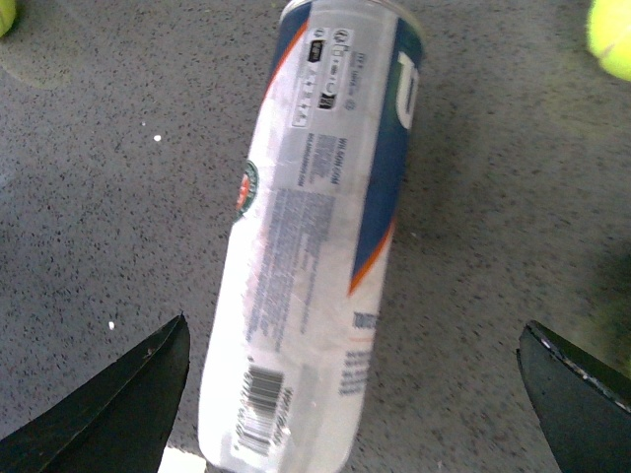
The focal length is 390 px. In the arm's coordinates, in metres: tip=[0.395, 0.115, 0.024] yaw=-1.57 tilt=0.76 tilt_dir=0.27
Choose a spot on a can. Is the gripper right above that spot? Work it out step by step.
Can: at (290, 349)
Going straight down, the gripper lands at: (372, 326)
Gap right in the image: about -0.028 m
Gap up in the image: about -0.009 m
Image right, in the arm's axes = (cos(yaw), sin(yaw)) = (cos(-1.57), sin(-1.57)) = (0.001, -1.000)
Image up, in the arm's axes = (-sin(yaw), cos(yaw)) = (1.000, 0.001)
Move = gap right * image right + gap up * image up = -0.028 * (0.001, -1.000) + (-0.009) * (1.000, 0.001) = (-0.009, 0.028) m
Target = tip + move = (0.395, 0.115) + (-0.009, 0.028) = (0.386, 0.143) m
Distance to move = sqrt((-0.009)^2 + 0.028^2) = 0.029 m
Lined up (within 0.02 m)? 0.029 >= 0.02, so no
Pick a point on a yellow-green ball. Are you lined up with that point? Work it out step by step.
Yellow-green ball: at (609, 15)
Going straight down, the gripper lands at: (372, 326)
Gap right in the image: about 0.107 m
Gap up in the image: about 0.139 m
Image right, in the arm's axes = (cos(yaw), sin(yaw)) = (cos(-1.57), sin(-1.57)) = (0.001, -1.000)
Image up, in the arm's axes = (-sin(yaw), cos(yaw)) = (1.000, 0.001)
Move = gap right * image right + gap up * image up = 0.107 * (0.001, -1.000) + 0.139 * (1.000, 0.001) = (0.139, -0.107) m
Target = tip + move = (0.395, 0.115) + (0.139, -0.107) = (0.534, 0.008) m
Distance to move = sqrt(0.139^2 + (-0.107)^2) = 0.175 m
Lined up (within 0.02 m)? 0.175 >= 0.02, so no
